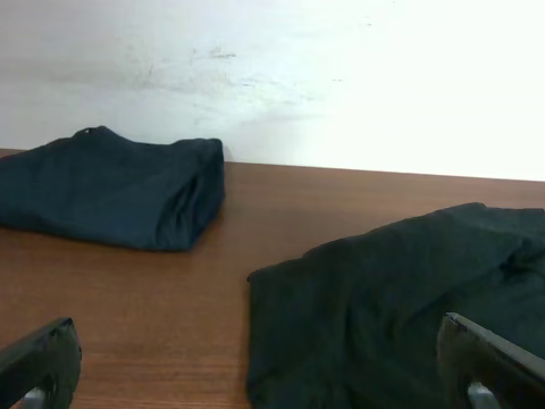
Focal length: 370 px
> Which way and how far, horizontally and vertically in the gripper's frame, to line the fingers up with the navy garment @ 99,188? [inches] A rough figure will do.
7 left, 4 down
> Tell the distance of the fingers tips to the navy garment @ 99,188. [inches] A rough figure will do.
15
